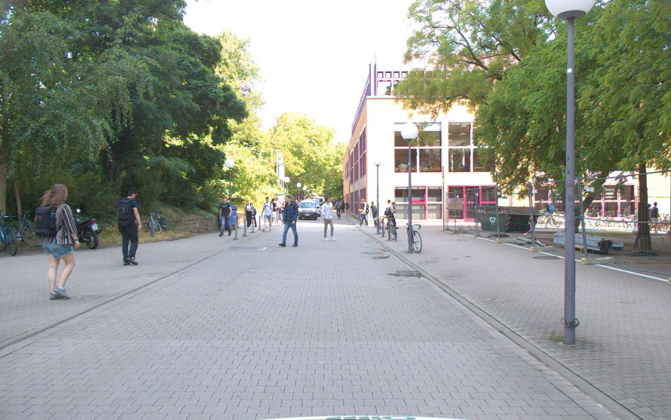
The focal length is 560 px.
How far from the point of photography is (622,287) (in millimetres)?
9615

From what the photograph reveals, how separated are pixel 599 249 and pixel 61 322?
1451 cm

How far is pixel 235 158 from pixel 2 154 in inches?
997

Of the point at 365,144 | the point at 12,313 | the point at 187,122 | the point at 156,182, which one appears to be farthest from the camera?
the point at 365,144

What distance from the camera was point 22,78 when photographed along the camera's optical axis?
1397 cm

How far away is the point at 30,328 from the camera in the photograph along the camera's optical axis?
6873 millimetres

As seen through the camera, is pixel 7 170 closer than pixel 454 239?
Yes

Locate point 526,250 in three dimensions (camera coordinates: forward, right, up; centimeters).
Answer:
(1675, 552, -124)

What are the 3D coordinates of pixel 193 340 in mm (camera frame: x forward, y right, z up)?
(6362, -1667, -1439)

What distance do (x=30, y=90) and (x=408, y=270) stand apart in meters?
11.5

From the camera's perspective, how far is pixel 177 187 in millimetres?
29034

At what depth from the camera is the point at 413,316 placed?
7.88m

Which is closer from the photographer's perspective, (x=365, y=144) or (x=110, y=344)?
(x=110, y=344)

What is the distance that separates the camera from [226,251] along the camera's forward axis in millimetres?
18093

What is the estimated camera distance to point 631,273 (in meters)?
11.2

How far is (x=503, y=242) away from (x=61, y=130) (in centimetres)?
1433

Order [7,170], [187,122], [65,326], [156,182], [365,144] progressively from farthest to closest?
[365,144] > [187,122] > [156,182] > [7,170] > [65,326]

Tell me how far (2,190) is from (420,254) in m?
12.3

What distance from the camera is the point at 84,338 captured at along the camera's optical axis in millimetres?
6420

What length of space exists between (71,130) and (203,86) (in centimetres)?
1155

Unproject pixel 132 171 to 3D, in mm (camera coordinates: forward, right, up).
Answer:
(26640, -9831, 1566)

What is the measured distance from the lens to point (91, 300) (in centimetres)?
881

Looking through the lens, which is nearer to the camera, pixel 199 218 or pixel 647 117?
pixel 647 117
